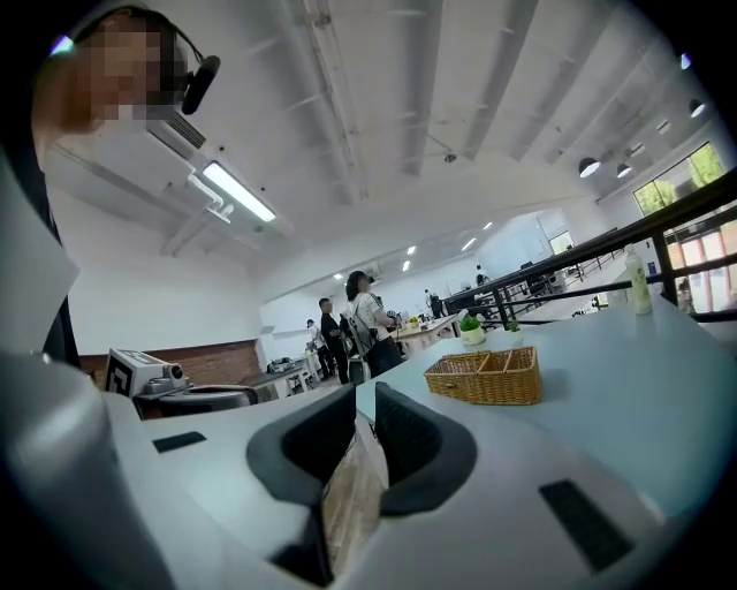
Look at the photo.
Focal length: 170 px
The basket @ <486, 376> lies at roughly 13.3in from the camera.
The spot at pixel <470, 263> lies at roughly 200.5in from the camera.
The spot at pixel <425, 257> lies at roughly 203.1in from the camera.
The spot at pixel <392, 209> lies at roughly 119.7in from the camera.
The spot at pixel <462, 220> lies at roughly 113.1in from the camera.
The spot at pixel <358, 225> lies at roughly 121.3in from the camera.
